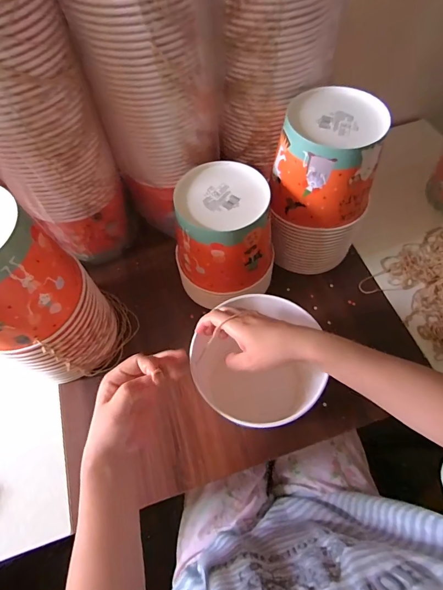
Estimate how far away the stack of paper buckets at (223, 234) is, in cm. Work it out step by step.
Edge pixels: (213, 161), (213, 307)
Physical size: about 22.4 cm
Apparent size = 307 - 161 = 146 px
Focal length: about 340 px
Depth = focal length * physical size / apparent size = 340 * 22.4 / 146 = 52.2 cm
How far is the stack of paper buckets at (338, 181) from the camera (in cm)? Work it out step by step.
Edge pixels: (349, 87), (295, 273)
Physical size: about 30.5 cm
Apparent size = sqrt((349 - 295)^2 + (273 - 87)^2) = 194 px
Depth = focal length * physical size / apparent size = 340 * 30.5 / 194 = 53.5 cm
